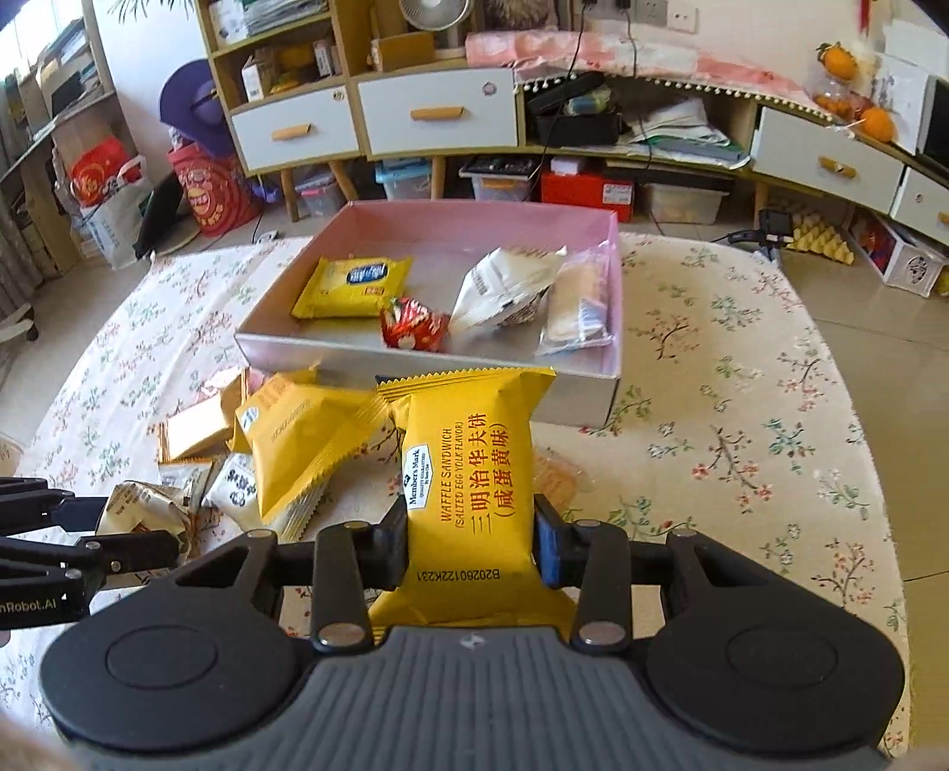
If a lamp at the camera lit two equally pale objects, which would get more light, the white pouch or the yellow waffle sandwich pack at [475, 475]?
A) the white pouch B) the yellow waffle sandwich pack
B)

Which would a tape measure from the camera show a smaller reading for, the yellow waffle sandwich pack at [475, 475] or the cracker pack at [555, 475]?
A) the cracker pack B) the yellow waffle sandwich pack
B)

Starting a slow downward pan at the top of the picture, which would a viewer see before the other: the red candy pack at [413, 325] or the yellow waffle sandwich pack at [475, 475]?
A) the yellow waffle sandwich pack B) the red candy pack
B)

